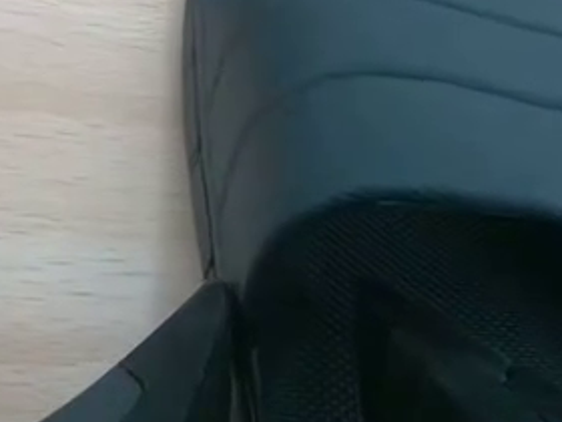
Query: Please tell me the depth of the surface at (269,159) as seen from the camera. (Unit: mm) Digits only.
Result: 107
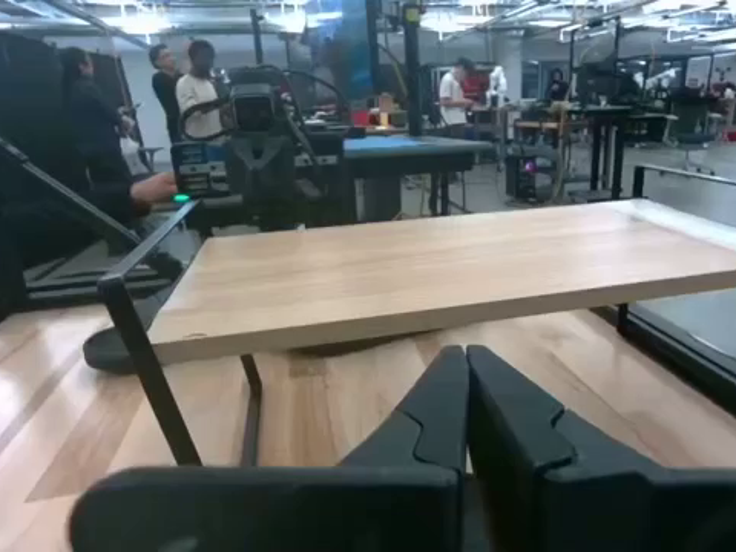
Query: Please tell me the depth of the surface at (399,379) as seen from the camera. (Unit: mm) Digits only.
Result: 464
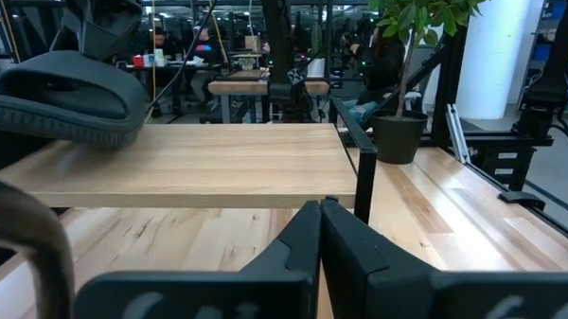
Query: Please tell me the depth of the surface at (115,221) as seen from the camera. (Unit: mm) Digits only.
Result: 444
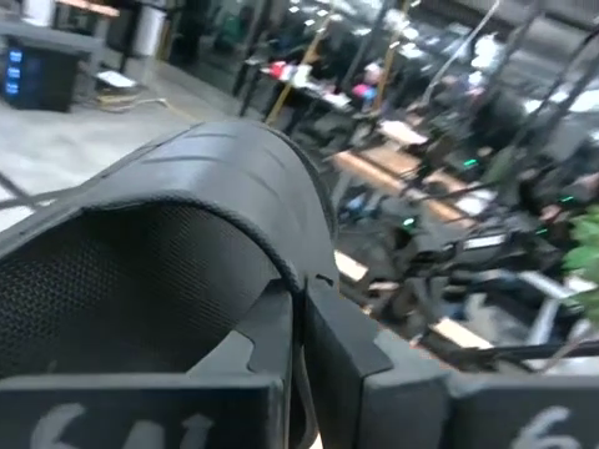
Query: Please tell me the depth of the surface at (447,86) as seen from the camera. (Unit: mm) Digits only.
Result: 3868
